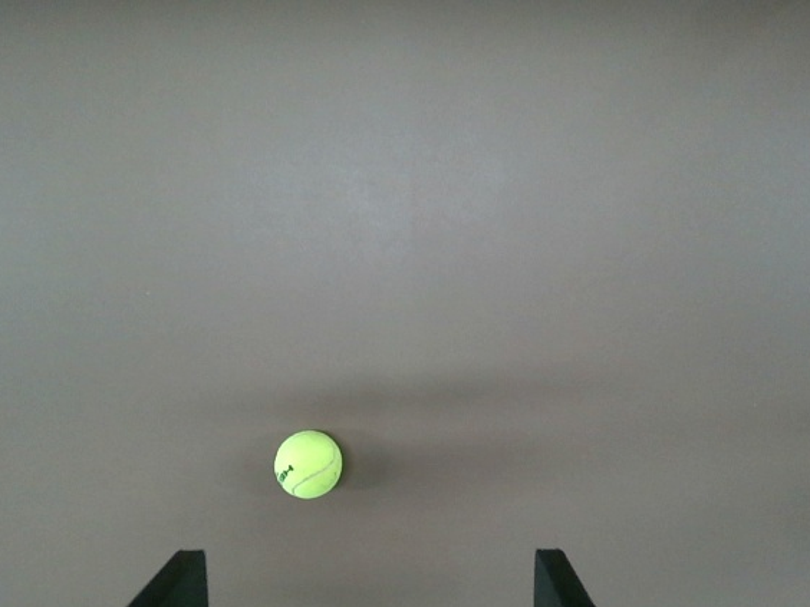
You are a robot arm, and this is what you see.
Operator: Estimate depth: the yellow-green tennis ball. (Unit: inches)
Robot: 21.1 inches
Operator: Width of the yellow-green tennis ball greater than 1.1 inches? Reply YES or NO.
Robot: YES
